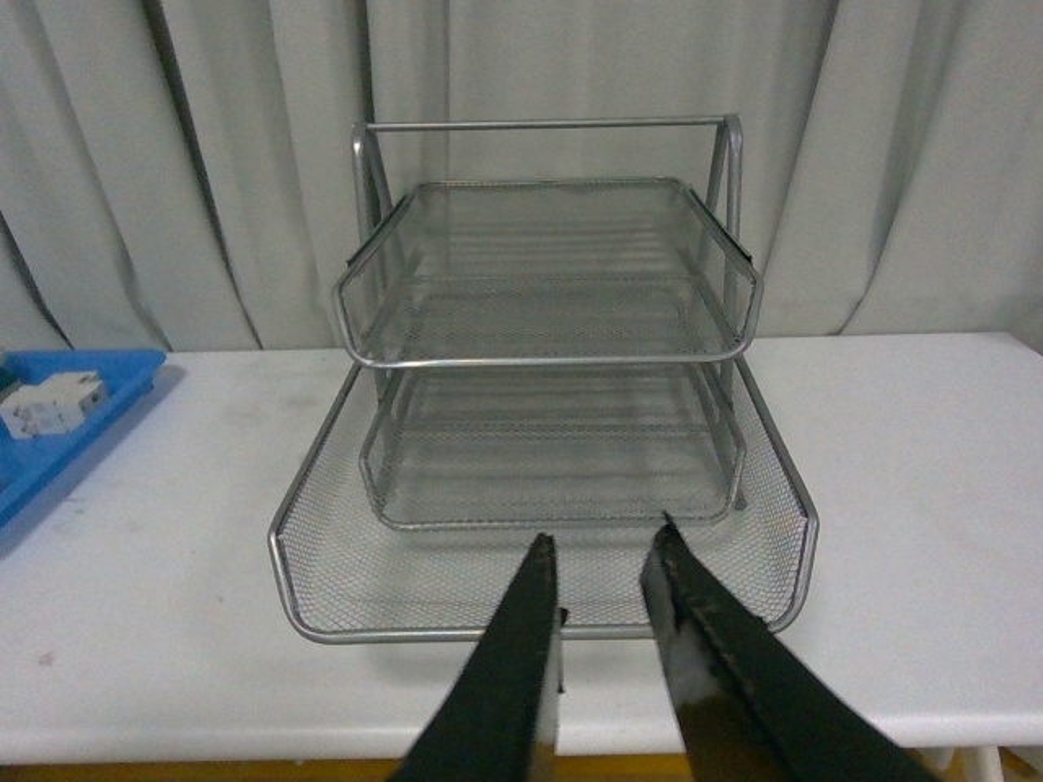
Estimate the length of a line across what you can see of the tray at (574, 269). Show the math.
Physical size ≈ 25.5 cm
Edge pixels: (344, 276), (753, 269)
Size in the image = √((753 − 344)² + (276 − 269)²) = 409 px
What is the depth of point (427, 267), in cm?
68.0
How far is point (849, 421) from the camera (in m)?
0.595
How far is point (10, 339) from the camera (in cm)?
72.7
